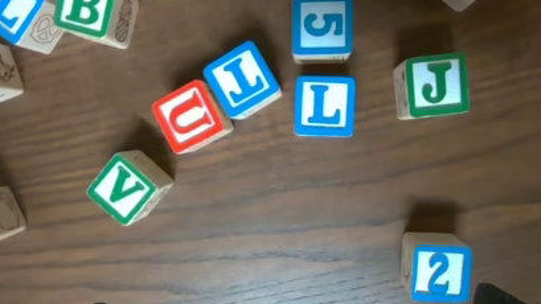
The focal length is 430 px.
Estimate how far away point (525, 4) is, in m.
0.235
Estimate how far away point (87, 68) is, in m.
0.256
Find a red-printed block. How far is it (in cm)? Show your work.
Location: (196, 124)
Edges: (176, 89), (206, 144)
Apparent size = √((206 − 176)² + (144 − 89)²) = 63 px
Real size ≈ 3.2 cm
Distance = focal length × real size / apparent size = 430 × 3.2 / 63 = 21.8 cm
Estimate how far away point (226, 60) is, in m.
0.219
